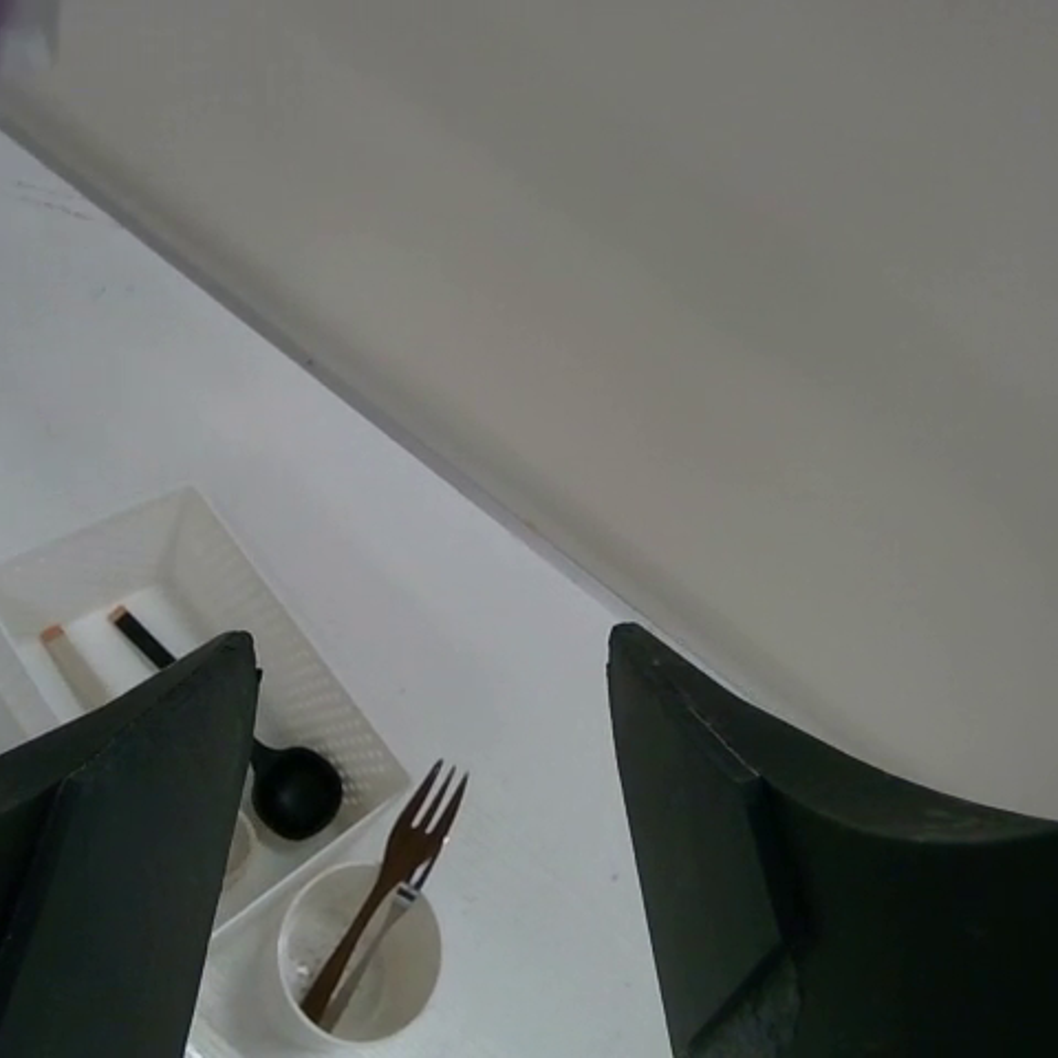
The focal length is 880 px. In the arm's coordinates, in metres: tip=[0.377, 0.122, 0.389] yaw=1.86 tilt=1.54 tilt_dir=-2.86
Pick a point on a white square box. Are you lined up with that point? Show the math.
White square box: pixel (166, 560)
Going straight down, the gripper lands at: (181, 1013)
Error right in the image ≈ -0.056 m
Error up in the image ≈ 0.226 m
Image right, in the arm's axes = (cos(yaw), sin(yaw)) = (cos(1.86), sin(1.86)) = (-0.285, 0.958)
Image up, in the arm's axes = (-sin(yaw), cos(yaw)) = (-0.958, -0.285)
Move = error right × image right + error up × image up = -0.056 × (-0.285, 0.958) + 0.226 × (-0.958, -0.285) = (-0.201, -0.118) m
Goal = tip + move = (0.377, 0.122) + (-0.201, -0.118) = (0.176, 0.004) m
Distance to move = √((-0.201)² + (-0.118)²) = 0.233 m
Lined up (within 0.02 m)? 0.233 ≥ 0.02, so no
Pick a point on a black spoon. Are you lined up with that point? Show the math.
Black spoon: pixel (294, 781)
Going straight down, the gripper lands at: (181, 1013)
Error right in the image ≈ 0.034 m
Error up in the image ≈ 0.109 m
Image right, in the arm's axes = (cos(yaw), sin(yaw)) = (cos(1.86), sin(1.86)) = (-0.285, 0.958)
Image up, in the arm's axes = (-sin(yaw), cos(yaw)) = (-0.958, -0.285)
Move = error right × image right + error up × image up = 0.034 × (-0.285, 0.958) + 0.109 × (-0.958, -0.285) = (-0.114, 0.002) m
Goal = tip + move = (0.377, 0.122) + (-0.114, 0.002) = (0.263, 0.124) m
Distance to move = √((-0.114)² + 0.002²) = 0.114 m
Lined up (within 0.02 m)? 0.114 ≥ 0.02, so no
